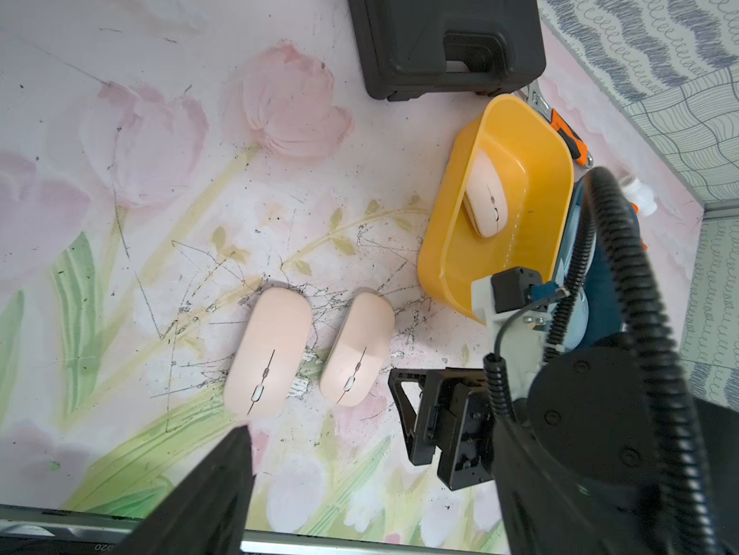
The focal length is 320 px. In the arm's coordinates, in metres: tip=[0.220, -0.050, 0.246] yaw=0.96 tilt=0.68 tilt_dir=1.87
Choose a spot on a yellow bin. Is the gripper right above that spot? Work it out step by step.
Yellow bin: at (527, 149)
Going straight down, the gripper lands at: (270, 338)
Error right in the image ≈ 0.325 m
Error up in the image ≈ 0.210 m
Image right, in the arm's axes = (cos(yaw), sin(yaw)) = (cos(0.96), sin(0.96)) = (0.574, 0.819)
Image up, in the arm's axes = (-sin(yaw), cos(yaw)) = (-0.819, 0.574)
Move = error right * image right + error up * image up = 0.325 * (0.574, 0.819) + 0.210 * (-0.819, 0.574) = (0.015, 0.387) m
New position = tip + move = (0.220, -0.050) + (0.015, 0.387) = (0.235, 0.337) m
Distance to move = sqrt(0.015^2 + 0.387^2) = 0.387 m
Lined up (within 0.02 m)? 0.387 >= 0.02, so no
